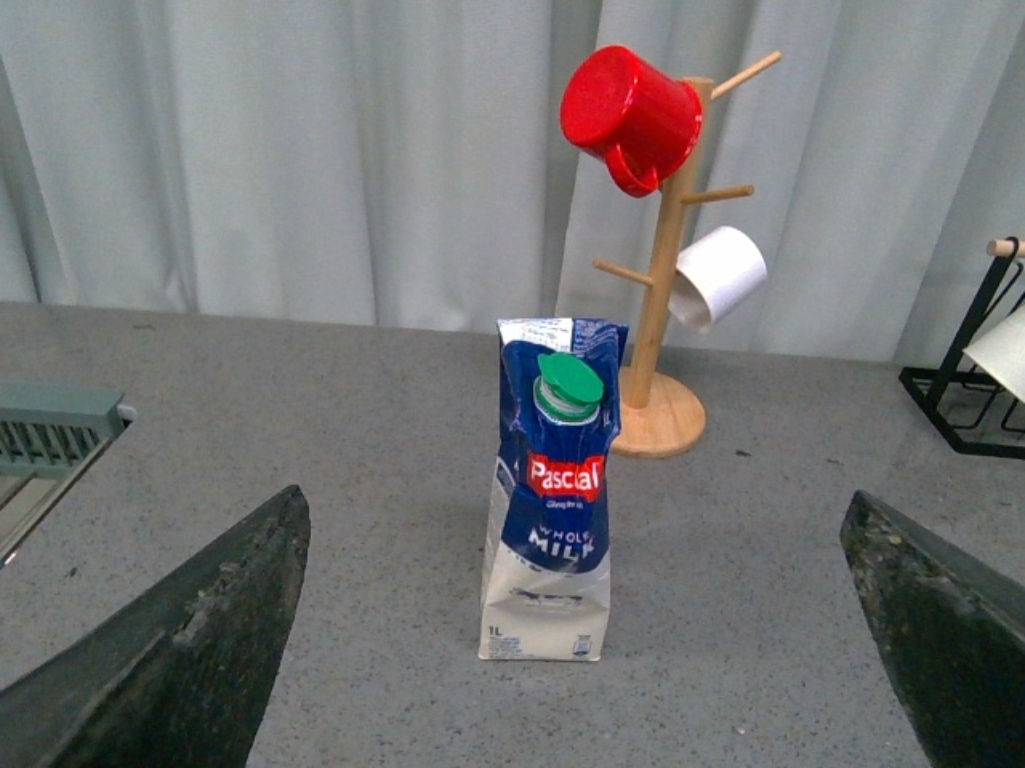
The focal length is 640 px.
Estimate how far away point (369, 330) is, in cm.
71.5
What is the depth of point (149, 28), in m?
0.58
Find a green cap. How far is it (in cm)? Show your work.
Location: (570, 391)
Edges: (535, 387), (602, 387)
Apparent size = 602 - 535 = 67 px
Real size ≈ 3.1 cm
Distance from the camera = focal length × real size / apparent size = 640 × 3.1 / 67 = 29.6 cm
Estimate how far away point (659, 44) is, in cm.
55.4
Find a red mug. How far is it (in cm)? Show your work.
Location: (631, 116)
Edges: (579, 66), (683, 162)
Apparent size = √((683 - 579)² + (162 - 66)²) = 142 px
Real size ≈ 9.2 cm
Distance from the camera = focal length × real size / apparent size = 640 × 9.2 / 142 = 41.5 cm
